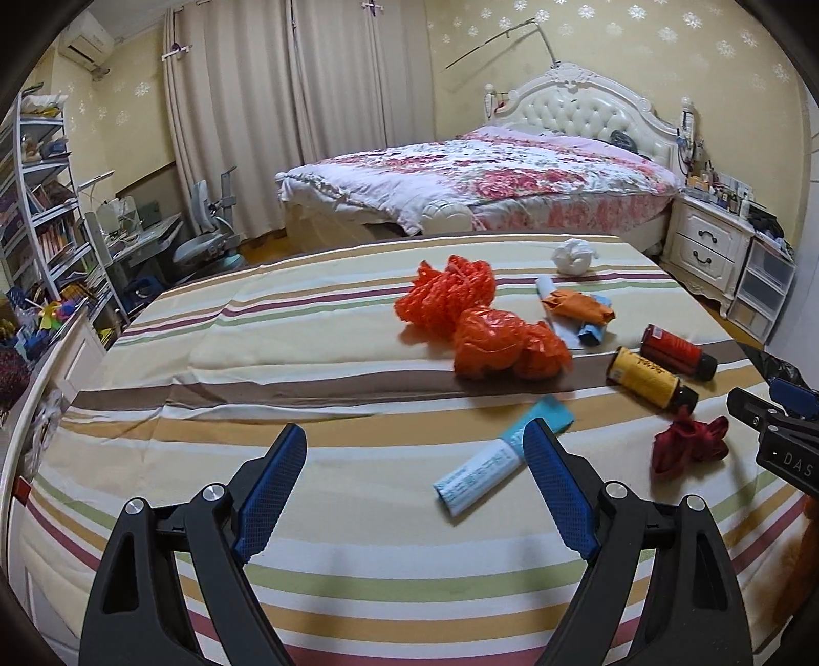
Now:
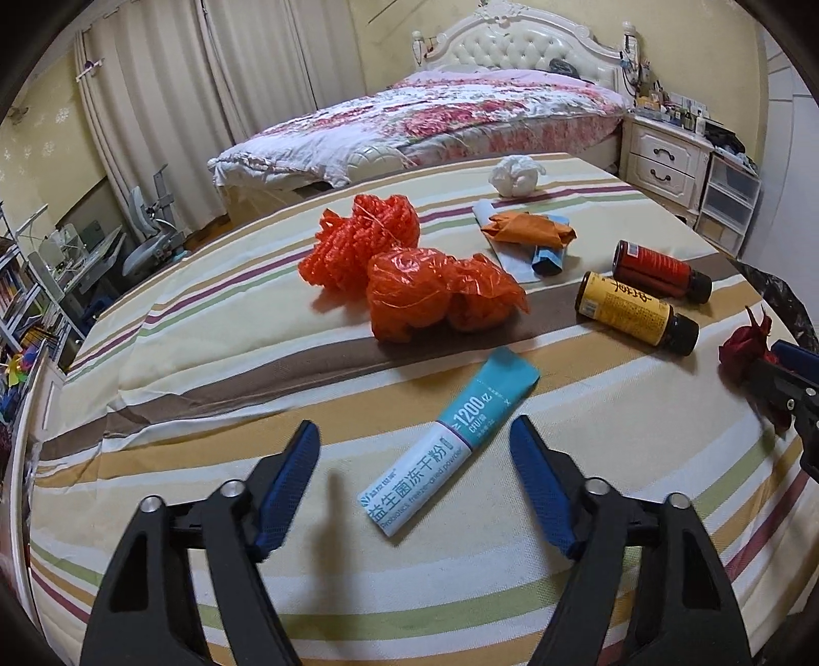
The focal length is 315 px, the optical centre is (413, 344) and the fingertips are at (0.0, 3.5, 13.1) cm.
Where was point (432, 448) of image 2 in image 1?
[495, 456]
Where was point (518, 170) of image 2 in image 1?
[577, 253]
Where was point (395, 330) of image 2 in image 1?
[475, 368]
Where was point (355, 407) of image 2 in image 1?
[433, 421]
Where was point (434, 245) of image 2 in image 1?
[508, 308]
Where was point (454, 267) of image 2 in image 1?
[525, 329]
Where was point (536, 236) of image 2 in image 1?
[585, 313]
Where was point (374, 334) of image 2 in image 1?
[455, 369]
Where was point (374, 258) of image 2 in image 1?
[467, 312]
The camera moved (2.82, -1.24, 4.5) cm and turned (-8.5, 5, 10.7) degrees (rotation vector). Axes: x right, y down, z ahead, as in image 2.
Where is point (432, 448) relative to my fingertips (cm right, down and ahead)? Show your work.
In image 1: (495, 456)
Lens distortion: small
With the camera's turn undone = (495, 456) rotated by (8.5, -5, -10.7) degrees = (478, 391)
Parallax in y = 391 − 448 = -57 px
Pixels from centre = 391 − 344 = 47 px
Depth = (focal length × move down − pixels from centre × move ahead) / parallax = (315 × (-1.24) − 47 × 4.5) / (-57) = (-390.6 − 211.5) / (-57) = -602.1 / (-57) = 10.6 cm
Right of the camera ≈ 0.7 cm
Down from the camera ≈ 3.7 cm
Offset = (right, down, depth) − fingertips = (0.7, 3.7, 10.6) − (0.0, 3.5, 13.1) = (0.7, 0.2, -2.5) cm
Between the fingers? yes
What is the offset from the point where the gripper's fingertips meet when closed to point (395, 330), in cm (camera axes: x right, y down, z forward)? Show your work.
In image 1: (475, 368)
Lens distortion: small
With the camera's turn undone = (475, 368) rotated by (8.5, -5, -10.7) degrees = (446, 312)
Parallax in x = 446 − 395 = 51 px
Pixels from centre = 446 − 413 = 33 px
Depth = (focal length × move right − pixels from centre × move ahead) / parallax = (315 × 2.82 − 33 × 4.5) / 51 = (888.3 − 148.5) / 51 = 739.8 / 51 = 14.5 cm
Right of the camera = (x − centre x) × depth / focal length = (395 − 413) × 14.5 / 315 = -0.8 cm
Down from the camera = (y − centre y) × depth / focal length = (330 − 344) × 14.5 / 315 = -0.6 cm
Offset = (right, down, depth) − fingertips = (-0.8, -0.6, 14.5) − (0.0, 3.5, 13.1) = (-0.8, -4.1, 1.4) cm
Between the fingers? no
